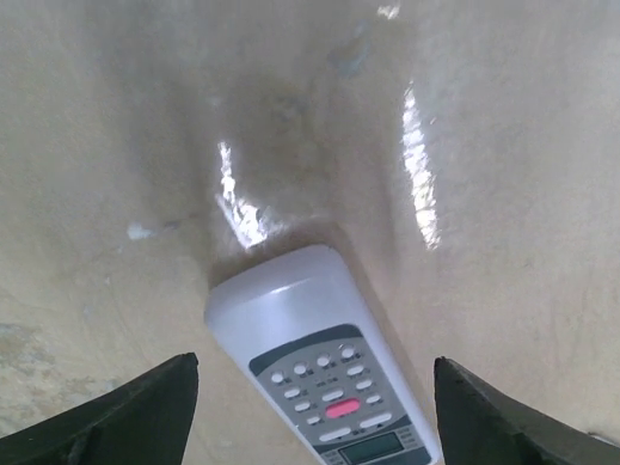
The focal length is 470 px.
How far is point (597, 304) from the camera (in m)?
0.192
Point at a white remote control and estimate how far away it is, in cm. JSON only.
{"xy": [293, 319], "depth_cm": 16.2}
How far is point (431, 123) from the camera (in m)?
0.142
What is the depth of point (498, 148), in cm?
14.8
